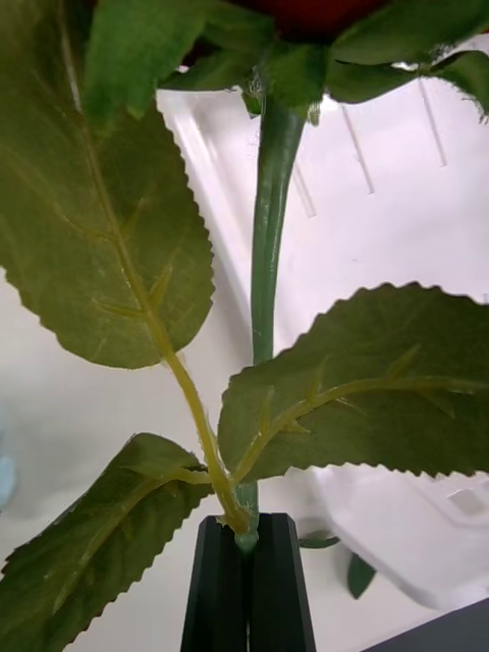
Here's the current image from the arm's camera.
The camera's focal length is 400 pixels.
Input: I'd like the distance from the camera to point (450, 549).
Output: 9.6 inches.
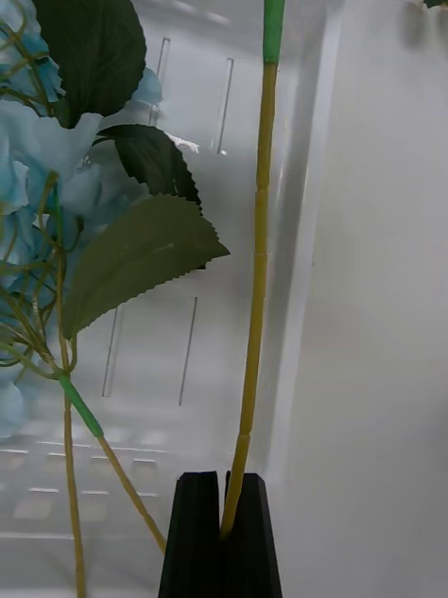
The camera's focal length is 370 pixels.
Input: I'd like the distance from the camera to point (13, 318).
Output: 6.7 inches.
